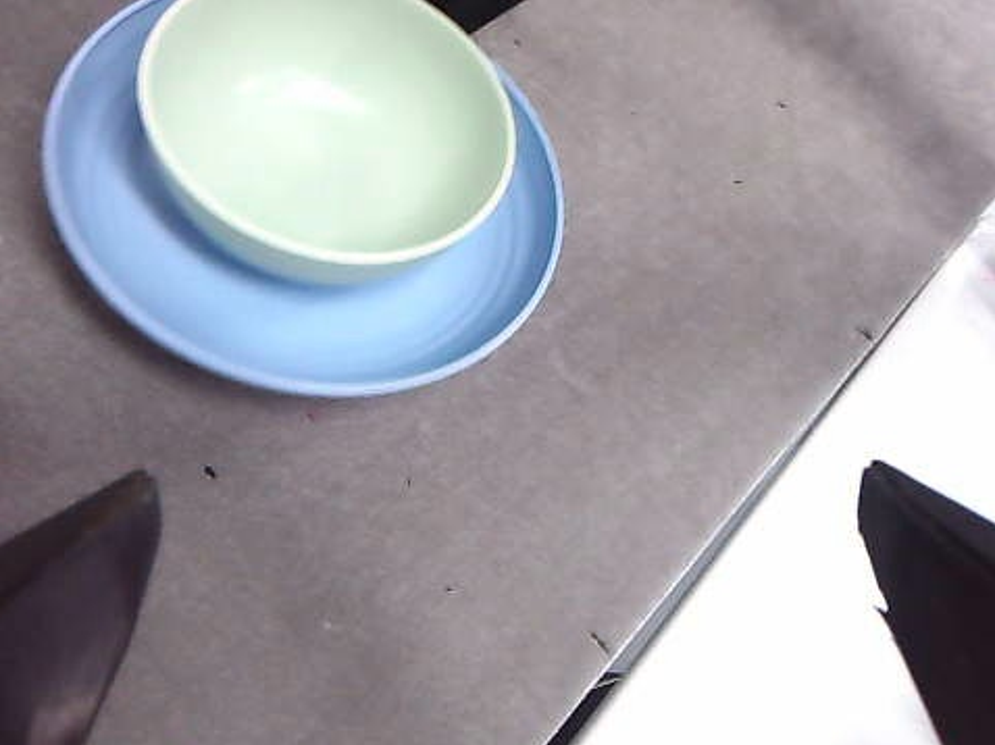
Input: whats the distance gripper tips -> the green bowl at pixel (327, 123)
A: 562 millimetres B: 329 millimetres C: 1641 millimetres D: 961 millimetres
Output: B: 329 millimetres
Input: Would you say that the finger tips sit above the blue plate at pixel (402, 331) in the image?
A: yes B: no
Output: B: no
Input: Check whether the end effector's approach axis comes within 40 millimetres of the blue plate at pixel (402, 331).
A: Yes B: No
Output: B: No
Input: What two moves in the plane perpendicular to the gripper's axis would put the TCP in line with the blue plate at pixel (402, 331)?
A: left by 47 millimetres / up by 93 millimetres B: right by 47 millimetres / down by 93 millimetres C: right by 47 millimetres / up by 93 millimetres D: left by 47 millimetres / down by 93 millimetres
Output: D: left by 47 millimetres / down by 93 millimetres
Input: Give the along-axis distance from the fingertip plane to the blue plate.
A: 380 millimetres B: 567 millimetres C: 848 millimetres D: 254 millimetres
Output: D: 254 millimetres
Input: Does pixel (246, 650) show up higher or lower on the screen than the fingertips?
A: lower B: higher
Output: A: lower
